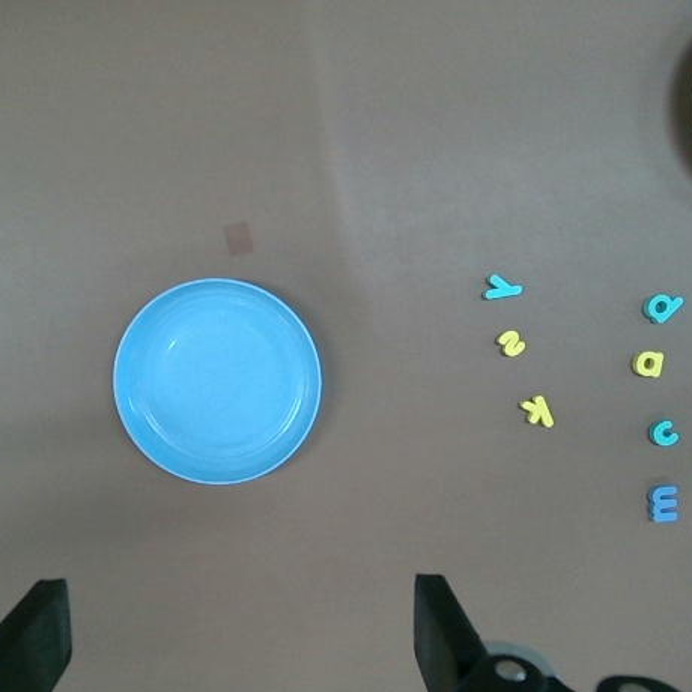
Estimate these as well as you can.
Would the tool's pointing direction hit within 1 inch of the blue plate at (220,381)? -> no
The blue plate at (220,381): how far in front of the fingers, along the direction the hand points? -> 16.2 inches
